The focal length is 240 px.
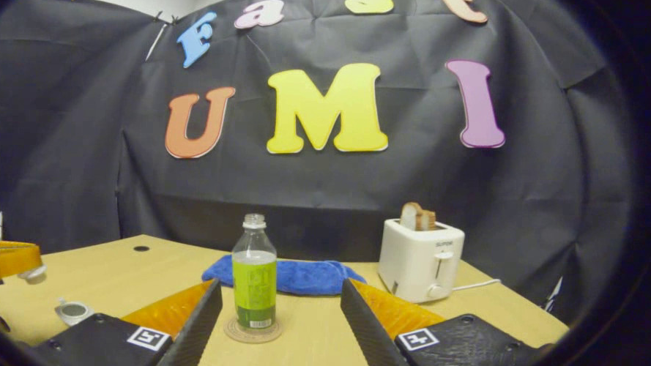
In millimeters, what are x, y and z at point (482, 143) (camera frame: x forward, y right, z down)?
(527, 436, -117)

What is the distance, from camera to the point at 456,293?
1.326ft

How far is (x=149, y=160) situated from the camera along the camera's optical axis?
0.79 meters

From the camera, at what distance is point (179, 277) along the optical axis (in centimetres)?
43.5

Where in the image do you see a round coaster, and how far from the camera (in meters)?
(253,335), 0.272 meters

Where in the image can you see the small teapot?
[71,311]

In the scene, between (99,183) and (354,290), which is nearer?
(354,290)

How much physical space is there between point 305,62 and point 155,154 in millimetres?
737

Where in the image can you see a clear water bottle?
(253,277)

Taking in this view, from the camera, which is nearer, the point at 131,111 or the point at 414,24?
the point at 414,24

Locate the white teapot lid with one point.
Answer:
(33, 273)

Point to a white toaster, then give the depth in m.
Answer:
(419, 258), 0.379 m

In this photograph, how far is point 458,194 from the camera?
574mm

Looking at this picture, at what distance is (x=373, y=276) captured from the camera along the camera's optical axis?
1.809 feet

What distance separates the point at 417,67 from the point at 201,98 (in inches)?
31.63

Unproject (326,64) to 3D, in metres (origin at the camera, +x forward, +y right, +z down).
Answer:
(0.687, 0.019, -0.443)

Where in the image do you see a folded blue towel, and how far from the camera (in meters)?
(289, 277), 0.496 meters

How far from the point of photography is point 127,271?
0.39 meters

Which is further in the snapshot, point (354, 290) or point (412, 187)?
point (412, 187)

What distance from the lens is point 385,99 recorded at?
2.080 feet

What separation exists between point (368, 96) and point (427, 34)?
39.2 cm

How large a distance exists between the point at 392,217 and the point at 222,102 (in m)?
0.72

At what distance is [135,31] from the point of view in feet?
2.60
